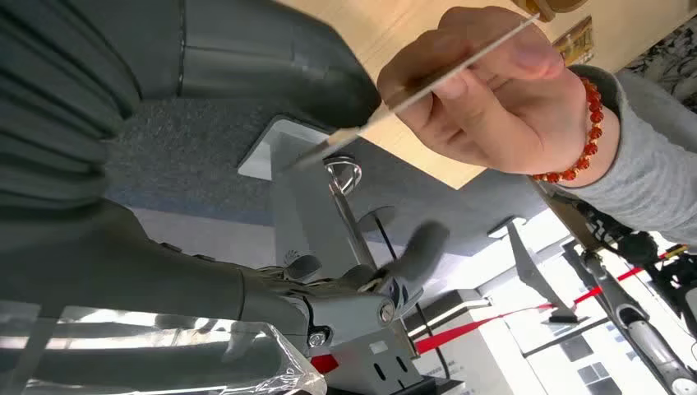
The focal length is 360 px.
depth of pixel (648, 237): 1.4m
